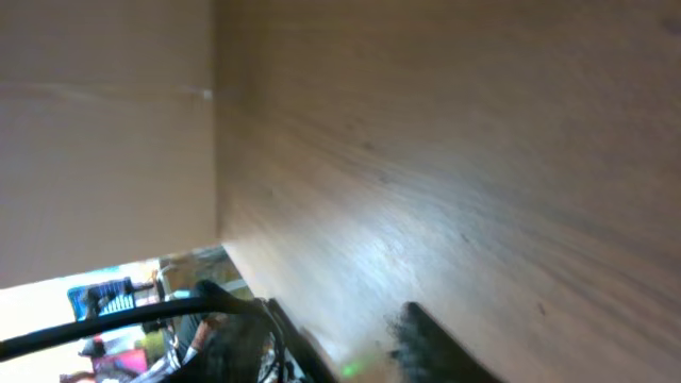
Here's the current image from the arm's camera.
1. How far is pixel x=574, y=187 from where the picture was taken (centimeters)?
approximately 20.4 cm
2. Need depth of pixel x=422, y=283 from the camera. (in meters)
approximately 0.318 m
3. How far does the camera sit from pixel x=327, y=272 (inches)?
approximately 18.3 in
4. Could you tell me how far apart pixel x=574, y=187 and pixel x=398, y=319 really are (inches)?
approximately 8.5 in
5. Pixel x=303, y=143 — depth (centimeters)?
approximately 47.1 cm
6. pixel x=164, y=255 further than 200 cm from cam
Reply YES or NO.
NO
